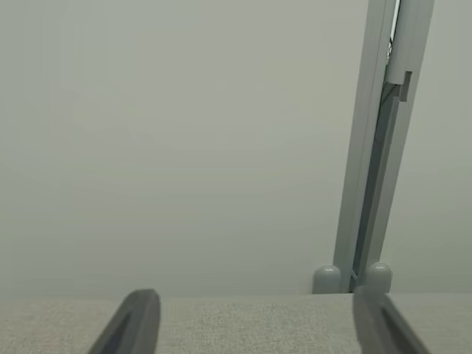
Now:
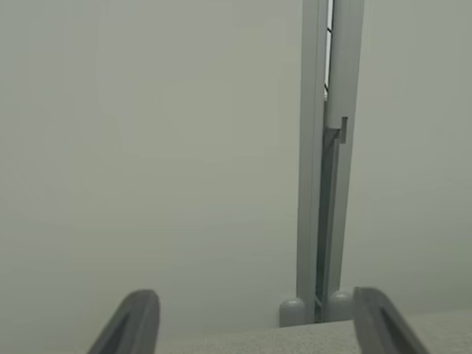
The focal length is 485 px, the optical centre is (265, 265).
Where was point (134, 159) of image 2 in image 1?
[175, 101]
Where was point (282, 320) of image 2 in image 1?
[316, 288]
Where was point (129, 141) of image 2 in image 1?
[172, 81]
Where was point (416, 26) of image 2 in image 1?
out of view
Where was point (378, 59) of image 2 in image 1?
[452, 11]
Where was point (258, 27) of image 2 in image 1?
out of view
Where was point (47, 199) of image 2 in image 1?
[81, 137]
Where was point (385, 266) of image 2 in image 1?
[430, 241]
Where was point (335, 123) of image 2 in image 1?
[397, 77]
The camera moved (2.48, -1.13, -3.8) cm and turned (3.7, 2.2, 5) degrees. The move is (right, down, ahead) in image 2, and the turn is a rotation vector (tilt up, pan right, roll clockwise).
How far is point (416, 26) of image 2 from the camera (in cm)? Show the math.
In image 1: out of view, so can't triangulate
Estimated depth ≈ 60.8 cm
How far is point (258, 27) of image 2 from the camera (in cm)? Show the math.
In image 1: out of view, so can't triangulate
Estimated depth ≈ 57.5 cm
